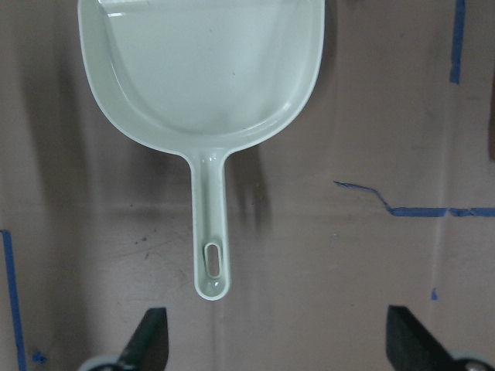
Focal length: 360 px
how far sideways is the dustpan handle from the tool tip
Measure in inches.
Left by 1.8 inches.

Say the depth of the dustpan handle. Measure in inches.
12.6 inches.

